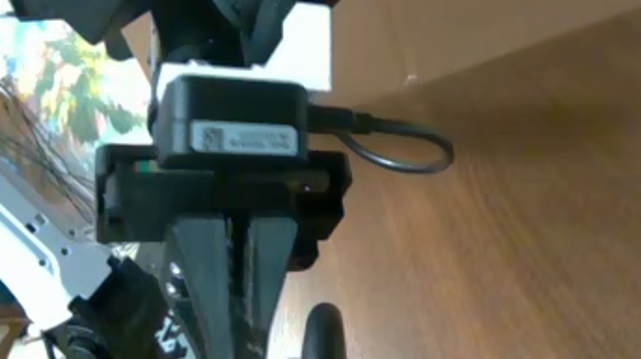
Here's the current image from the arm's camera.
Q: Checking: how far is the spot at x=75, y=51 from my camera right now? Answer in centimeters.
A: Looks like 240.9 centimeters.
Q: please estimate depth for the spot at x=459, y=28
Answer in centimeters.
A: It's about 96.9 centimeters away.
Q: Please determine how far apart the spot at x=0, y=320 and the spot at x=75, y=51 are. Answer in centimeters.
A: They're about 106.6 centimeters apart.
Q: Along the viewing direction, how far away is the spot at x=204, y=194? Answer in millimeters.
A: Maybe 228 millimeters.
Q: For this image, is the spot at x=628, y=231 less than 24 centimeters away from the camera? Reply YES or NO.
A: NO
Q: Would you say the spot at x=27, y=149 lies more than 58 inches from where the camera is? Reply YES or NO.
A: YES
